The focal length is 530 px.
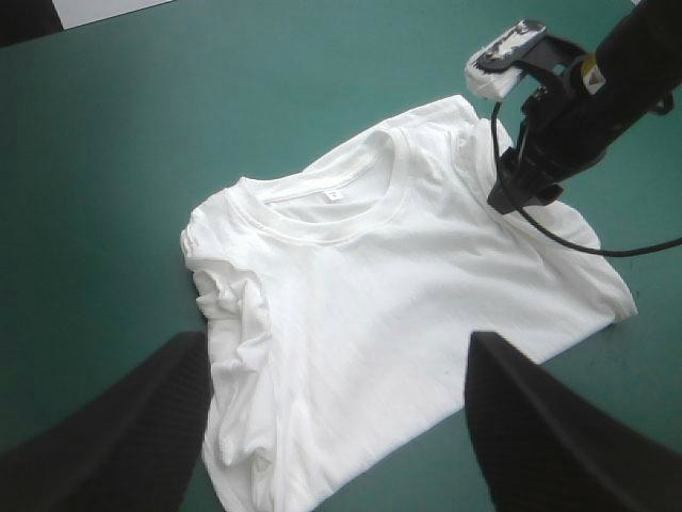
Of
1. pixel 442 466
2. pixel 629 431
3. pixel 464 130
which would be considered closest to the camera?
pixel 629 431

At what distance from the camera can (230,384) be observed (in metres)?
0.409

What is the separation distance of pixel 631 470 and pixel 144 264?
0.465 m

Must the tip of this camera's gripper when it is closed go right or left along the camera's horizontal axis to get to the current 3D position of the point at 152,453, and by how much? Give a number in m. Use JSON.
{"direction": "left", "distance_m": 0.032}

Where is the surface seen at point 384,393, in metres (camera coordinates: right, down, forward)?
(0.040, 0.138, 0.447)

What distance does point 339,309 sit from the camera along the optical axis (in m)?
0.475

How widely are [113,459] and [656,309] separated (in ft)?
1.857

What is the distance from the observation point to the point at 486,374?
10.5cm

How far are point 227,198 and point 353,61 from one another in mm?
248

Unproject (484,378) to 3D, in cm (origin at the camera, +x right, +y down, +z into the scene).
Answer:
(3.0, 3.0, 10.7)

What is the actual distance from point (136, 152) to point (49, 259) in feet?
0.440

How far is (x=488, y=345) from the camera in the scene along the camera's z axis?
0.352 feet

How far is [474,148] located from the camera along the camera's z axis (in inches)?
22.39

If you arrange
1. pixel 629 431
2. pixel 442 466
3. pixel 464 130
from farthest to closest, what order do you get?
pixel 464 130, pixel 442 466, pixel 629 431

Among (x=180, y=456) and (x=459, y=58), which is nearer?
(x=180, y=456)

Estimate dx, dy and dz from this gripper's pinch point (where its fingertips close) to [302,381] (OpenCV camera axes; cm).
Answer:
(-3.0, 9.5, 31.9)

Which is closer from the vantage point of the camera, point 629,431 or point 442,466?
point 629,431

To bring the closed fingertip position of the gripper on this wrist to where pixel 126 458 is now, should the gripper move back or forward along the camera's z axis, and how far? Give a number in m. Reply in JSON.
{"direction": "back", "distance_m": 0.043}

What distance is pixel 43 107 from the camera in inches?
21.61

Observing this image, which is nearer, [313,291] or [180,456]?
[180,456]

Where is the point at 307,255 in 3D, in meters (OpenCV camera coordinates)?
(-0.028, 0.024, 0.494)

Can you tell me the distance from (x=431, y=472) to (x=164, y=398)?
0.386 m

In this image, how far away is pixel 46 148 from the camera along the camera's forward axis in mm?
526

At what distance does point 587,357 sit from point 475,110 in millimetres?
295

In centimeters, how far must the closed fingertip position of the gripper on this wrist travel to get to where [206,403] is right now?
3.1

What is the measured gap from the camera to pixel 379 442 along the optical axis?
16.83 inches

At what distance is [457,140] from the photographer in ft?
1.883
